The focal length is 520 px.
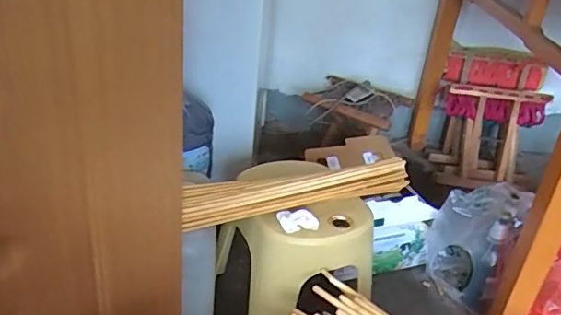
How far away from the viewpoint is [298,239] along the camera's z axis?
902mm

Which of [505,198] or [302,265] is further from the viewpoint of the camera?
[505,198]

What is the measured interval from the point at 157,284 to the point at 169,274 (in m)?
0.02

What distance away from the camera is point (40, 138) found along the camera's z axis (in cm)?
61.2

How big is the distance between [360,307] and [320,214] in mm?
200

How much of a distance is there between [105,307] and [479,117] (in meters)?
1.27

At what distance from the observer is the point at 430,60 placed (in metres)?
1.74

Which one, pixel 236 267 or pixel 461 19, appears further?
pixel 461 19

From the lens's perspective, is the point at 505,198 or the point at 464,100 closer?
the point at 505,198

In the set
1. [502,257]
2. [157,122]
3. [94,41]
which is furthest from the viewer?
[502,257]

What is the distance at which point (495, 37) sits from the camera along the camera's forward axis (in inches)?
69.16

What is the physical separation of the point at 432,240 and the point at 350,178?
403mm

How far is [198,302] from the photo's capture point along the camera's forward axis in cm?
94.0

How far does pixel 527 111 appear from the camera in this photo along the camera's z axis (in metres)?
1.62

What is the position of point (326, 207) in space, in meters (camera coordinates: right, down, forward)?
(0.086, 0.094, 0.978)

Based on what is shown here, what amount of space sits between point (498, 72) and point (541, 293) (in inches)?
35.99

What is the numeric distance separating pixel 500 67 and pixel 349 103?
1.773 ft

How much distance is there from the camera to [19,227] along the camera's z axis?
0.61 m

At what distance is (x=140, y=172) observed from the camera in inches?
29.63

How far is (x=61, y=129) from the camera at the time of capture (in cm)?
64.6

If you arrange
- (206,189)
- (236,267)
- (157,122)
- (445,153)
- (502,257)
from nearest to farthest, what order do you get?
(157,122) → (206,189) → (502,257) → (236,267) → (445,153)

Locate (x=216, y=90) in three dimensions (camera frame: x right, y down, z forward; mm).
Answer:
(-201, -208, 1621)

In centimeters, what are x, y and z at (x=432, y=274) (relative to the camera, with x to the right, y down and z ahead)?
(37.3, 28.6, 128.1)
